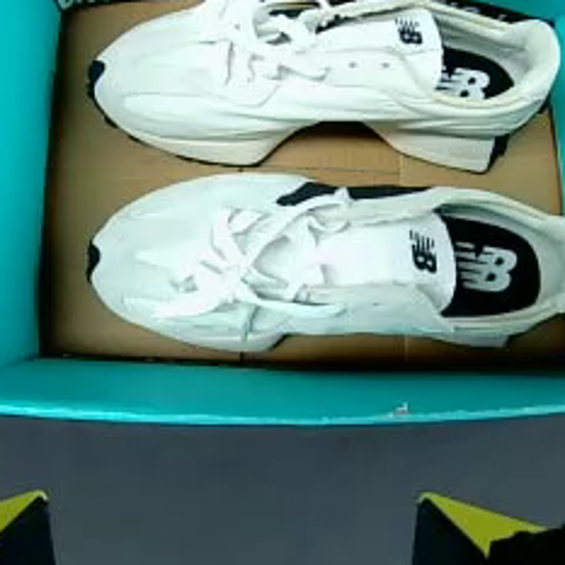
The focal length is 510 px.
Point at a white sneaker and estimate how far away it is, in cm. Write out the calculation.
Pixel: (229, 260)
Endpoints: (345, 190), (345, 333)
Size in the image = 333 - 190 = 143 px
True size: about 7.1 cm
Distance = focal length * true size / size in the image = 510 * 7.1 / 143 = 25.3 cm
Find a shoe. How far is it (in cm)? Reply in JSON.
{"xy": [212, 83], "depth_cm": 26.4}
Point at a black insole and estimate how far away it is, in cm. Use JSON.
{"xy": [498, 260], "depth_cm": 28.8}
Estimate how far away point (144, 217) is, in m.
0.282
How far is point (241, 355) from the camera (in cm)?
33.4
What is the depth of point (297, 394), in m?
0.235
